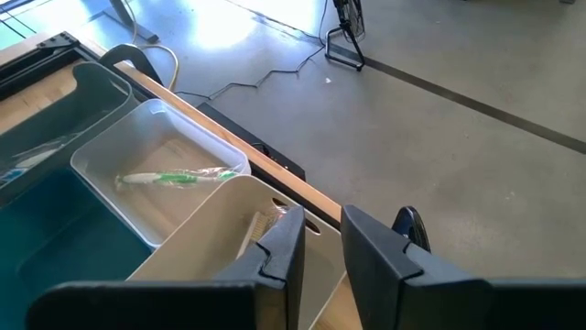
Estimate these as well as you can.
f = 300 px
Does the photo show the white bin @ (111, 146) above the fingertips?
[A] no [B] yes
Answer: B
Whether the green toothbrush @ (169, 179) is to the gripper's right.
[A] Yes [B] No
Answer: B
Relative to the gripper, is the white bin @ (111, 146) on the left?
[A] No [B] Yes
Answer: B
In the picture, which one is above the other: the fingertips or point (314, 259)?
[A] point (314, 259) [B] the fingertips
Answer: B
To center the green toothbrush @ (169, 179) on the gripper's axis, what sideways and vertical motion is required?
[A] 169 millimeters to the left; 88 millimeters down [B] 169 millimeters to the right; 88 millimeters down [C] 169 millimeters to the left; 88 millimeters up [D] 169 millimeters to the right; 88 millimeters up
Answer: A
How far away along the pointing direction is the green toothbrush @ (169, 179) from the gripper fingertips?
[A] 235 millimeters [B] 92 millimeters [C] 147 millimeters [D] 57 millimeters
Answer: A
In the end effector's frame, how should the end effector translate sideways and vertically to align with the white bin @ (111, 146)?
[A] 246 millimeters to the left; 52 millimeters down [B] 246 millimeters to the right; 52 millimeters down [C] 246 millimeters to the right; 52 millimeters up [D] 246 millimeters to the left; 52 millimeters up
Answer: A
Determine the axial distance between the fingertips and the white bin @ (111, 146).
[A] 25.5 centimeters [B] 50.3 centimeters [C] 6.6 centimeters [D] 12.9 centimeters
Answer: A
